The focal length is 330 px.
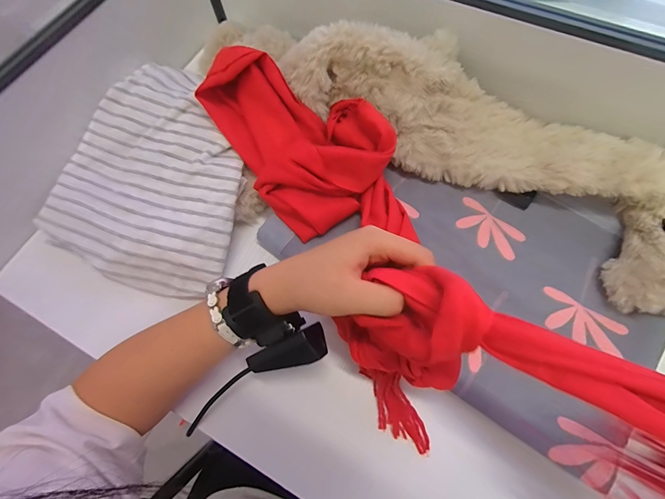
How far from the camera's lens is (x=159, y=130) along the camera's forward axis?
1.323 feet

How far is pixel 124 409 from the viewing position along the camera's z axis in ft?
0.927

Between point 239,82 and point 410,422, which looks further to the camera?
point 239,82

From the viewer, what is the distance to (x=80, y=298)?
1.515 feet

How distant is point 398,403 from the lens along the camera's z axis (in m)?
0.328

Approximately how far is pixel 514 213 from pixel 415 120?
0.163 m

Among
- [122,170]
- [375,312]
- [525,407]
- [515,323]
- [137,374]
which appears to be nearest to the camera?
[515,323]

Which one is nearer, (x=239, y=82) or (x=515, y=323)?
(x=515, y=323)

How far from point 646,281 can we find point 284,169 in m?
0.381

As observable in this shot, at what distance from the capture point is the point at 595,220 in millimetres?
382

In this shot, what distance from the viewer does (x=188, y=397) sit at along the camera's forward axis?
0.341m

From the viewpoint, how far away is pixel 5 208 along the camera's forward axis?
0.433 m

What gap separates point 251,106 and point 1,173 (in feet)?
1.058

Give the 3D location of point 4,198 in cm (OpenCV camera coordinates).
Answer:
(-42.6, -6.6, 42.3)

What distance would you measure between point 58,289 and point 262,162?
337mm

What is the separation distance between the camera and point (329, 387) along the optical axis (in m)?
0.363

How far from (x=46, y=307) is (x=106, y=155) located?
22.4 cm

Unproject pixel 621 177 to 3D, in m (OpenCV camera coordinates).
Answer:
(0.301, -0.075, 0.340)

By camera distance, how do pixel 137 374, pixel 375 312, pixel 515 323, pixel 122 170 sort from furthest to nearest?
pixel 122 170 > pixel 137 374 > pixel 375 312 > pixel 515 323

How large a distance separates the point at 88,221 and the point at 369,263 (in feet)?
1.126

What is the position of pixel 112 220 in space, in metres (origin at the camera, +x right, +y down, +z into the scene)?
(-0.253, -0.034, 0.375)

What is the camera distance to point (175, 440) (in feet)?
3.428
